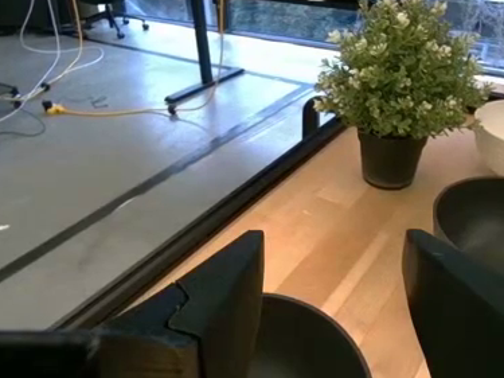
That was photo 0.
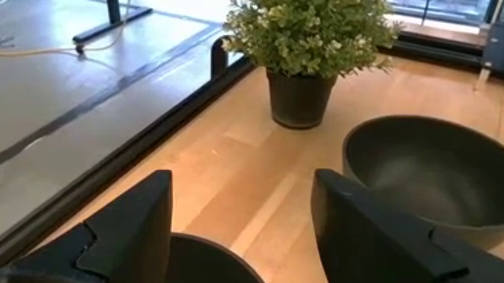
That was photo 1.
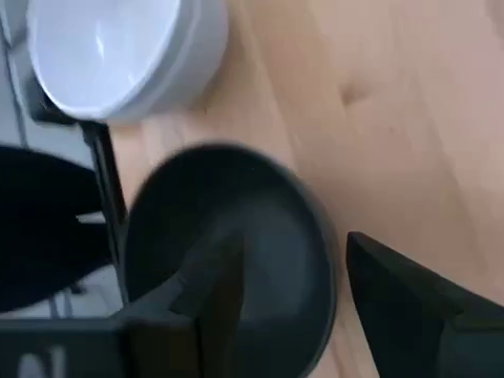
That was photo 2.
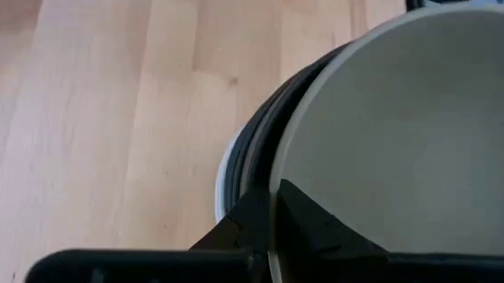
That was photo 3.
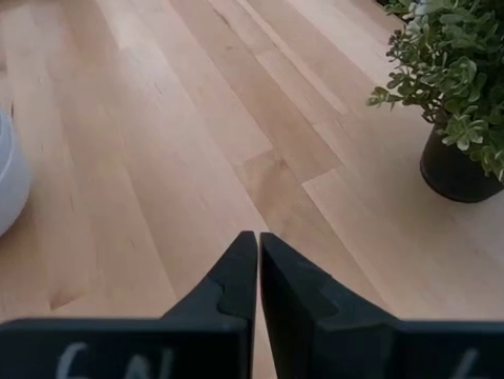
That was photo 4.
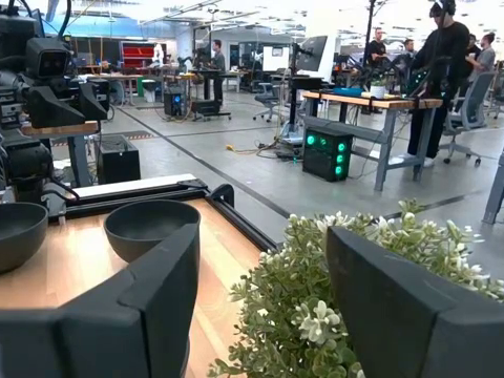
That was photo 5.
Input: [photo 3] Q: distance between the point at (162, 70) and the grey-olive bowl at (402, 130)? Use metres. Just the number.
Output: 0.23
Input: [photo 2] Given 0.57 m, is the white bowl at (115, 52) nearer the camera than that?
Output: yep
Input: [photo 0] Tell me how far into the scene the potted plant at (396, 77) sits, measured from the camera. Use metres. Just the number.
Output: 0.42
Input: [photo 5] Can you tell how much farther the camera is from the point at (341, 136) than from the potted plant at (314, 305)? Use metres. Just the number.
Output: 3.38
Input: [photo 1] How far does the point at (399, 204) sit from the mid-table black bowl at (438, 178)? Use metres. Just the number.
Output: 0.05
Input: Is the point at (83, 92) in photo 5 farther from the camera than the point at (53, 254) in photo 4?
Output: yep
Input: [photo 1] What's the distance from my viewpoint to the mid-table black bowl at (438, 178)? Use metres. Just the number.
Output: 0.46
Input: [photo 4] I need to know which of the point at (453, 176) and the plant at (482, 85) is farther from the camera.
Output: point at (453, 176)
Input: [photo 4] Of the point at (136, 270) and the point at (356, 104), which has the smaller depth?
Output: point at (136, 270)
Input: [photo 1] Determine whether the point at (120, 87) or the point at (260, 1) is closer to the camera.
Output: point at (260, 1)
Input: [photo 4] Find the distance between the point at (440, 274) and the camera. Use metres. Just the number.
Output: 0.27
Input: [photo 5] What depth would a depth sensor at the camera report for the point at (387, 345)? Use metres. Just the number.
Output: 0.07
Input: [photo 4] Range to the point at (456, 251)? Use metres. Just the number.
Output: 0.28
